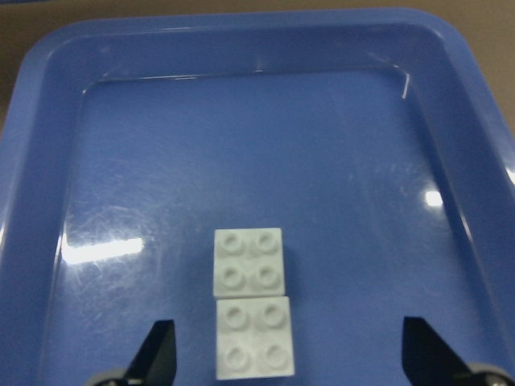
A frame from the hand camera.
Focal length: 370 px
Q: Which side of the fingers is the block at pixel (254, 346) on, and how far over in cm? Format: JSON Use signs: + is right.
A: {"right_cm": -1.4}
